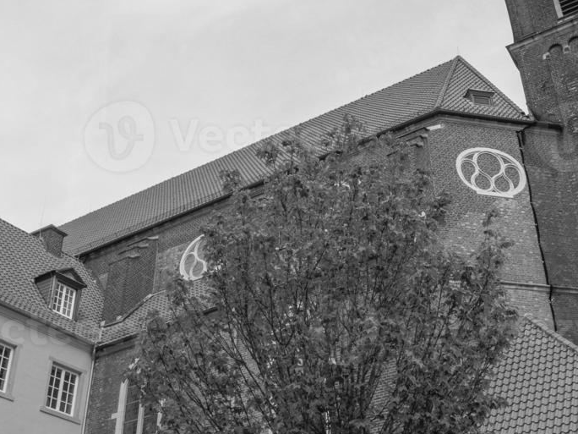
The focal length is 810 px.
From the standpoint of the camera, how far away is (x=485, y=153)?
24.0 metres

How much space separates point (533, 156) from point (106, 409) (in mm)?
15049

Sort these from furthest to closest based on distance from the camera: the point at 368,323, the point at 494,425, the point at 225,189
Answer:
1. the point at 494,425
2. the point at 225,189
3. the point at 368,323

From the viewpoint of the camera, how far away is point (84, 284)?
91.8 ft

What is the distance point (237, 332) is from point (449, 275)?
110 inches

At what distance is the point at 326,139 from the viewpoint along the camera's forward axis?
1235 centimetres

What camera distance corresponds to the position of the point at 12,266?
2665 cm

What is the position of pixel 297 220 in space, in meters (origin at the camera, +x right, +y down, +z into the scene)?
(0.12, 0.04, 10.36)

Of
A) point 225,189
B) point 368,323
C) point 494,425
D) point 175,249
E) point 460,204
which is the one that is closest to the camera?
point 368,323

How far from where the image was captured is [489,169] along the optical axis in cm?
2362

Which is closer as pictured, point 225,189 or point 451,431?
point 451,431

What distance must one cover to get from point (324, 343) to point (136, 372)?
2.60m

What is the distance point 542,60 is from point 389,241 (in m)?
19.2

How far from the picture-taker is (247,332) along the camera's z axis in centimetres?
1032

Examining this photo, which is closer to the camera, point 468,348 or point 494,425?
point 468,348

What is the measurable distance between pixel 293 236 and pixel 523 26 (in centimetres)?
2090

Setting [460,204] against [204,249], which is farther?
[460,204]

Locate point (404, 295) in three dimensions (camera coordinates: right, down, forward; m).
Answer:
(1.41, 0.95, 9.91)

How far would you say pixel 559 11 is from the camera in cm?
2751

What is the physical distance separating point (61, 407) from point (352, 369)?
1744 cm

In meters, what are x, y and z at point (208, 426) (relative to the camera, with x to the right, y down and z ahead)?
(-0.98, 2.57, 10.25)

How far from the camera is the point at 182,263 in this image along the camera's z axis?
1135 inches

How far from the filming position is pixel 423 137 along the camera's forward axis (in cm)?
2365
